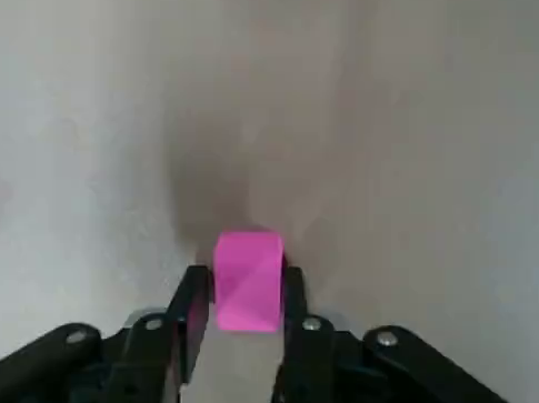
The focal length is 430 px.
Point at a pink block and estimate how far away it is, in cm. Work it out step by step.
Location: (248, 257)
Opposite edges: (248, 232), (248, 331)
Apparent size = 331 − 232 = 99 px
Actual size ≈ 3.4 cm
Depth = focal length × actual size / apparent size = 430 × 3.4 / 99 = 14.8 cm
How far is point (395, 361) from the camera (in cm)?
9.3
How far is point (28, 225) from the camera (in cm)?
16.0
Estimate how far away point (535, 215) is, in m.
0.148
